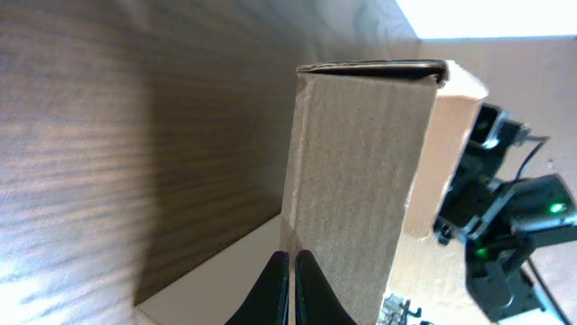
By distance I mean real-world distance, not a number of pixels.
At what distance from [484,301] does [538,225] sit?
0.102 meters

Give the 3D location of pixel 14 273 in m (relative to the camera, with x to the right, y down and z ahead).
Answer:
(-0.114, 0.046, 0.120)

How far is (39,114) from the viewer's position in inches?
4.63

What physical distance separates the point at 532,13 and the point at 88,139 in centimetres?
87.7

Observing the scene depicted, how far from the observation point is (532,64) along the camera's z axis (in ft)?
2.429

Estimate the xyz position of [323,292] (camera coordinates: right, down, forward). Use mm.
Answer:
(7, 29, 66)

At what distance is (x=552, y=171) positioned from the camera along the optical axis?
2.408ft

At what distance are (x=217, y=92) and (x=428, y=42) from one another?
0.839 meters

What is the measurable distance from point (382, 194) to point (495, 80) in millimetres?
889

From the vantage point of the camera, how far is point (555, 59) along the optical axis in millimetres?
720

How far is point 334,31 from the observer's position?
0.346m

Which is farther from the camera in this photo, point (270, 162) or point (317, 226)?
point (270, 162)

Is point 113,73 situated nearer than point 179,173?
Yes

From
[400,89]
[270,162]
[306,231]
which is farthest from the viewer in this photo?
[270,162]

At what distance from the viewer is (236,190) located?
0.783 feet

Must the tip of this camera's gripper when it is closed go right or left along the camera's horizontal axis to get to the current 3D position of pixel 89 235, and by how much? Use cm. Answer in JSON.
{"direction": "left", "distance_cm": 9.8}

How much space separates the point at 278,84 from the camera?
0.862 ft

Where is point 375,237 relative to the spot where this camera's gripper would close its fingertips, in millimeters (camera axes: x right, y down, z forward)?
(30, -8, 6)

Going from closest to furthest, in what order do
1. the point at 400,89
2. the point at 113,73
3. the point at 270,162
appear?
the point at 400,89
the point at 113,73
the point at 270,162

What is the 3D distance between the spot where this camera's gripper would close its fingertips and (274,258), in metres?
0.012

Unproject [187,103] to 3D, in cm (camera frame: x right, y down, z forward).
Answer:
(-6.4, -3.7, 18.1)

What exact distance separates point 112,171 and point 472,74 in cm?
92.0

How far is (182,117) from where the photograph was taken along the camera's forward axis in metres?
0.180

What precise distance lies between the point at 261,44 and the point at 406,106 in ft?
0.573

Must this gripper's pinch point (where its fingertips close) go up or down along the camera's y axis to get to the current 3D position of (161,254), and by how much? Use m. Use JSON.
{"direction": "down", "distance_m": 0.024}

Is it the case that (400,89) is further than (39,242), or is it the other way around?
(39,242)

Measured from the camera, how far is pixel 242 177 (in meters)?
0.242
